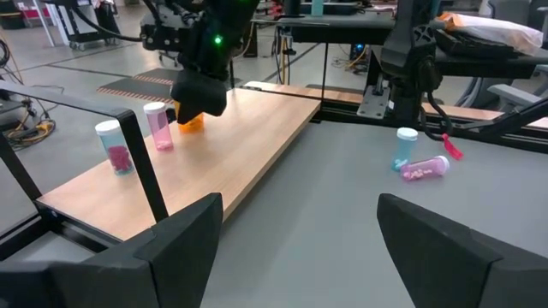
Question: Lateral offset, tool tip to the pink bottle?
Answer: left by 16.4 centimeters

Question: The pink bottle — depth?
Answer: approx. 36.2 centimeters

